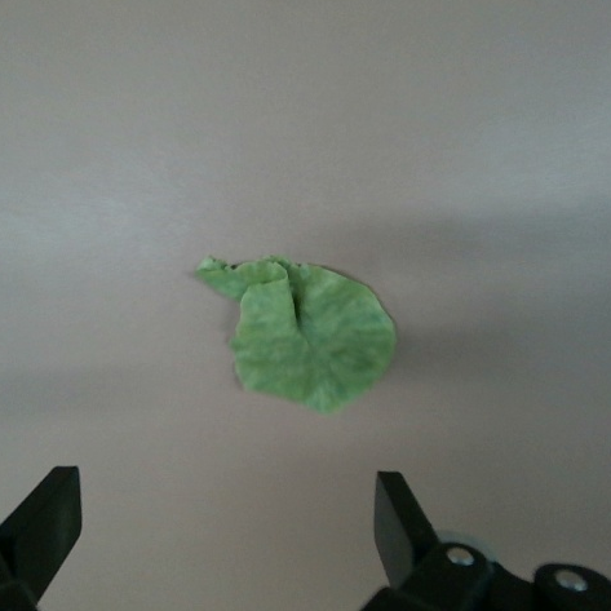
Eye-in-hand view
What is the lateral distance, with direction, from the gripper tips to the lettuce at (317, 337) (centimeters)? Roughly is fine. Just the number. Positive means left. -5
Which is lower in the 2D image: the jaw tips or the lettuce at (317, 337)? the jaw tips
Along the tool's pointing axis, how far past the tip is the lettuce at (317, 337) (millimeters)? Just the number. 189
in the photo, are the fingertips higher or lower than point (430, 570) higher
